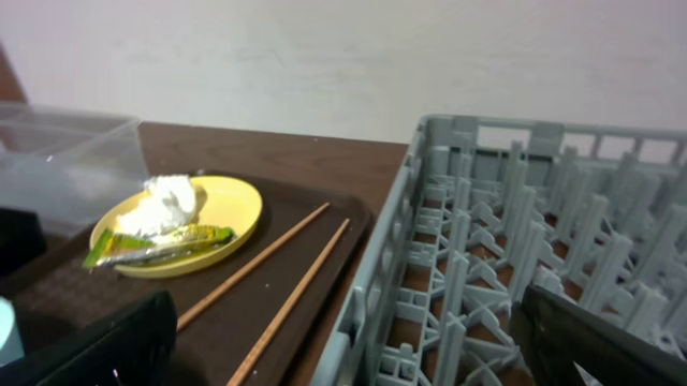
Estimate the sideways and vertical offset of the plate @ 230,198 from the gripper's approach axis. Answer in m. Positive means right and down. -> -0.145, 0.125
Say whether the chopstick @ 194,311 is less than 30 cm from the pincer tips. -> yep
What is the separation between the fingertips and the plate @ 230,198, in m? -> 0.385
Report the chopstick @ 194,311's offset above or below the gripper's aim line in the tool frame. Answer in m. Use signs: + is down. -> 0.151
